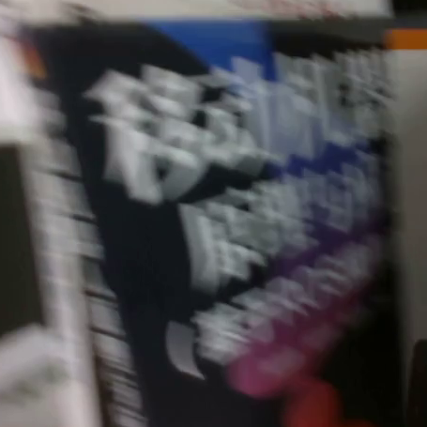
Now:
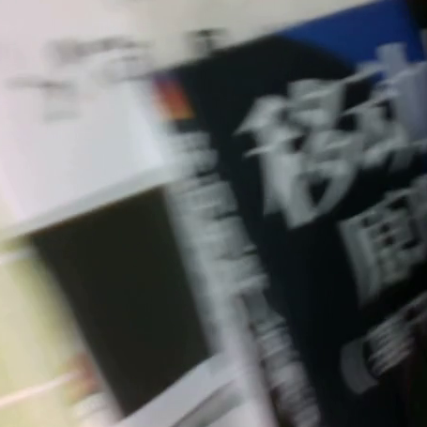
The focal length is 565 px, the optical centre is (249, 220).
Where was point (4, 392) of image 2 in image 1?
out of view
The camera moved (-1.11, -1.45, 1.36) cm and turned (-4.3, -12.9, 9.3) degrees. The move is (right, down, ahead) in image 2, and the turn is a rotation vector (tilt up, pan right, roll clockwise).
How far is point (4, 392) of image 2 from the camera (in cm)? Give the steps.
In image 1: out of view, so can't triangulate
Estimated depth ≈ 18.2 cm
